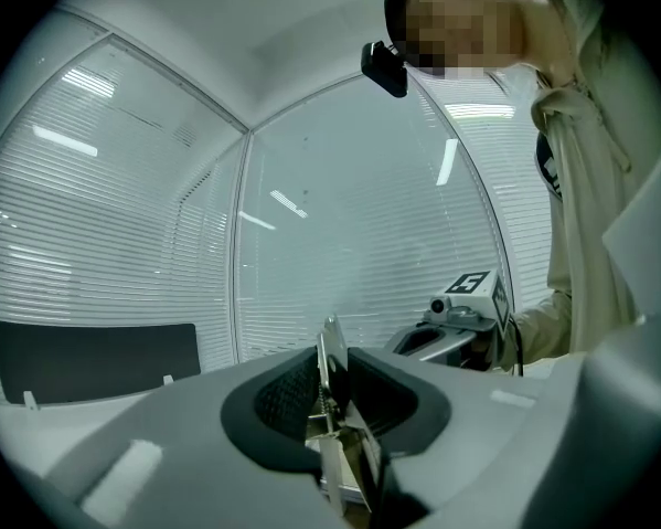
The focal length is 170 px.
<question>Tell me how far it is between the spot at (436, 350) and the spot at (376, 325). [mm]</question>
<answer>About 436 millimetres, straight-line.</answer>
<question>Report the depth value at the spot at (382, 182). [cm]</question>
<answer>I'd estimate 60.3 centimetres.</answer>
